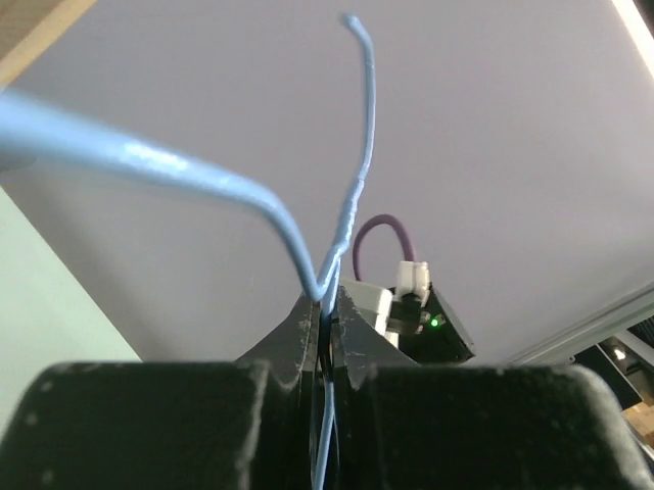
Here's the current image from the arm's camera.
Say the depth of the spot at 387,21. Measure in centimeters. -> 57.2 centimeters, roughly.
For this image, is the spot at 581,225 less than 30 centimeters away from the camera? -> no
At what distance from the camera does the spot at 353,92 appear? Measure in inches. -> 23.6 inches from the camera.
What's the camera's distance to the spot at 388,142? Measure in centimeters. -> It's 61.1 centimeters away.
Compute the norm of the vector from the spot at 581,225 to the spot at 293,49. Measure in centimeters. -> About 51.6 centimeters apart.
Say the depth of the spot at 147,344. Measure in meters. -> 0.750 meters, roughly.
